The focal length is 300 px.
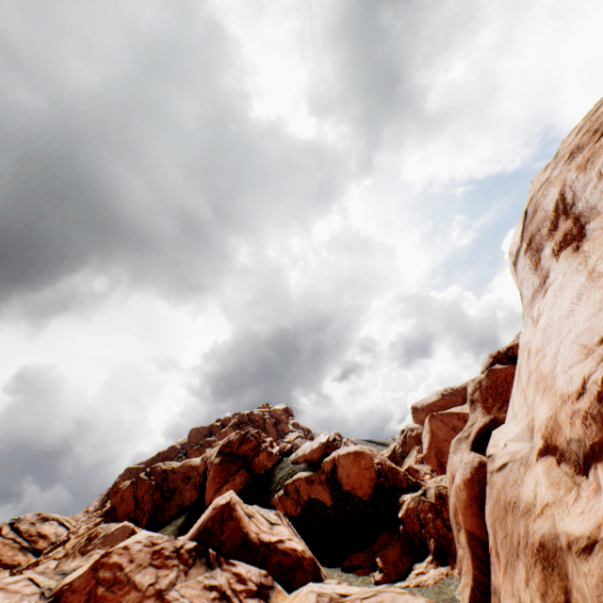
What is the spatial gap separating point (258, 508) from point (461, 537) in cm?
1246

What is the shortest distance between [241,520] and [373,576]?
51.6ft

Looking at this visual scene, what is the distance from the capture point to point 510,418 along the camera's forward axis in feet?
33.3

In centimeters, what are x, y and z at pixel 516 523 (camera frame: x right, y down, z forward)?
(432, 445, 605)

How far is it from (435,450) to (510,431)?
56823 millimetres

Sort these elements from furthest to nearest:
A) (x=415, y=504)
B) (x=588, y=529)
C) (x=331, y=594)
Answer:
(x=415, y=504), (x=331, y=594), (x=588, y=529)

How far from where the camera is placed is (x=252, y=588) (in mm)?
12039

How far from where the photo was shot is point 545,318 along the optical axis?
7797 millimetres

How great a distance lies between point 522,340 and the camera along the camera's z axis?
9156mm

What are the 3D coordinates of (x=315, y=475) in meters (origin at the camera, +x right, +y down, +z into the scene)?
(1.70, 21.60, 37.47)

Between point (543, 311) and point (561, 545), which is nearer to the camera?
point (561, 545)

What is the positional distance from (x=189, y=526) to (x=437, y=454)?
142ft

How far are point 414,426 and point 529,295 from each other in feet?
242

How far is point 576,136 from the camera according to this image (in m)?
10.9

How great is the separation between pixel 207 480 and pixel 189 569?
147 feet

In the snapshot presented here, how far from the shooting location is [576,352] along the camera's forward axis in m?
5.74

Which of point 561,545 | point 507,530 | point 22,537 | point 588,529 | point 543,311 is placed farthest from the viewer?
point 22,537

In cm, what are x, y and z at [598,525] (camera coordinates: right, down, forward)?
(409, 308, 414)

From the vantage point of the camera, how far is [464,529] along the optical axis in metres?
10.3

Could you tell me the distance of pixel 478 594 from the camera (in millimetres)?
9320

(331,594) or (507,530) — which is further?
(331,594)

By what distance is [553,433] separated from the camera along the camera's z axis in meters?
5.80
